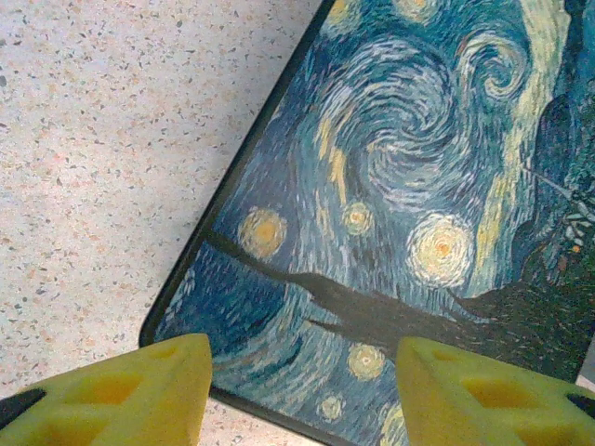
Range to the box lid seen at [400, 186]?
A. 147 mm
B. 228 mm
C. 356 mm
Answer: A.
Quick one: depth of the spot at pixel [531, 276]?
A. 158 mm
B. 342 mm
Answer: A.
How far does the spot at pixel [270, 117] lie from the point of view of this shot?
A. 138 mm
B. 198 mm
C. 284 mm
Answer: A.
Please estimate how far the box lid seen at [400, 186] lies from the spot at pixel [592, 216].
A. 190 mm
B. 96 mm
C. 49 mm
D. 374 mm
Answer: B.
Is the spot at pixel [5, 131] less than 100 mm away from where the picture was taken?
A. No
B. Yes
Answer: A.
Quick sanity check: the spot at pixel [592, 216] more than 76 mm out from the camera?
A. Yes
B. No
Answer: A.
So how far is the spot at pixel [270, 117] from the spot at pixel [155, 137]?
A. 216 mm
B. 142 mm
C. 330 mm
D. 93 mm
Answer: D.
